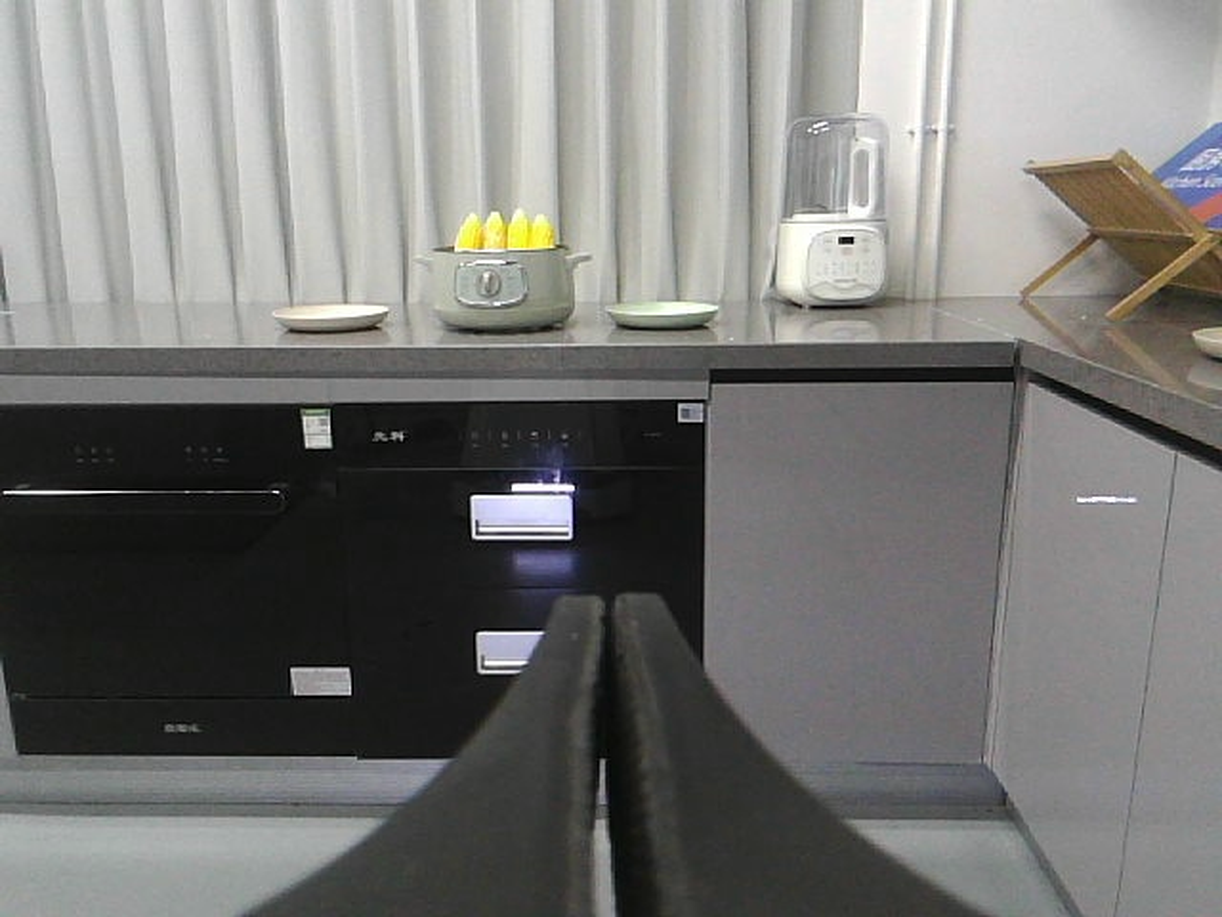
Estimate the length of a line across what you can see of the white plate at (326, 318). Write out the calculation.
Real size ≈ 17.8 cm
Opposite edges: (275, 318), (384, 318)
Size in the image = 384 − 275 = 109 px
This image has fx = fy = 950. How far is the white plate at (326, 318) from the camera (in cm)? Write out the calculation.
Depth = focal length × real size / size in the image = 950 × 17.8 / 109 = 155.1 cm
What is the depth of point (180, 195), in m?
2.042
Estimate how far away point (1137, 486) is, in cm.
110.5
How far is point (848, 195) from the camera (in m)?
1.859
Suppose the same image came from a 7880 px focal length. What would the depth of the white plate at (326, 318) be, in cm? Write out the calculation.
Depth = focal length × real size / size in the image = 7880 × 17.8 / 109 = 1286.8 cm
